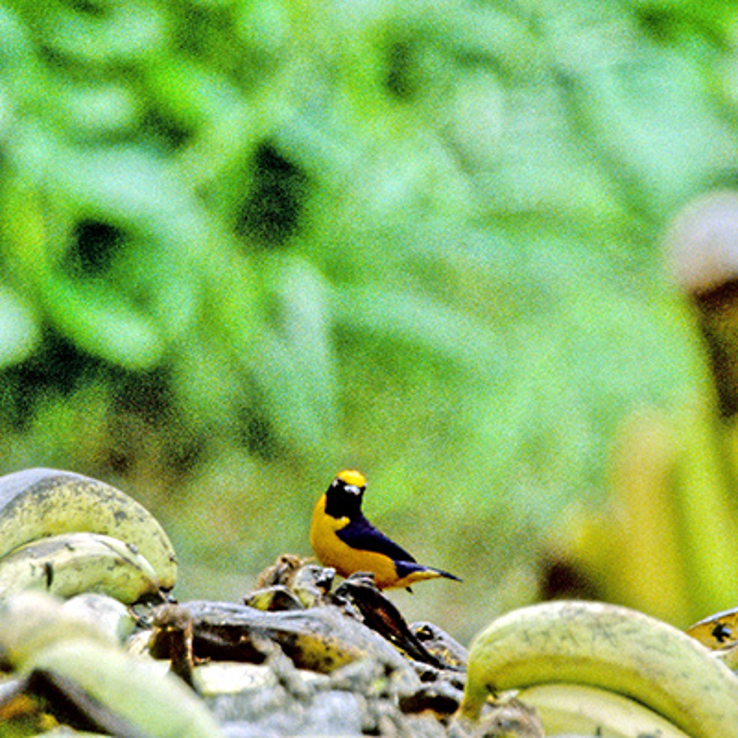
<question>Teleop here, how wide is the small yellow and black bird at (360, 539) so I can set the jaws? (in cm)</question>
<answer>3.6 centimetres</answer>
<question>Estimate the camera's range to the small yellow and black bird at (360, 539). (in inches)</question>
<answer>44.3 inches</answer>
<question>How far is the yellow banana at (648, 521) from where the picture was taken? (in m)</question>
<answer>1.560 metres</answer>
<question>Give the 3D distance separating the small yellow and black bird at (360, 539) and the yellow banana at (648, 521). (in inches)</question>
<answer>19.5 inches</answer>
